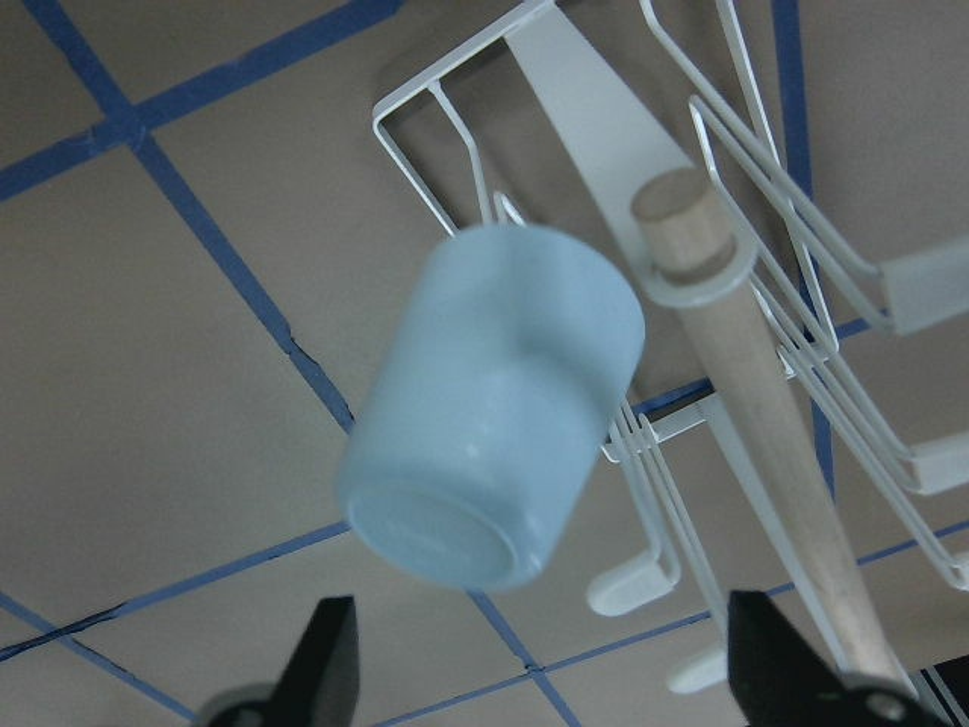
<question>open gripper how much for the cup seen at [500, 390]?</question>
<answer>4.8 centimeters</answer>
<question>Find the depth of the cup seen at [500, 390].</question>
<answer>13.4 centimeters</answer>
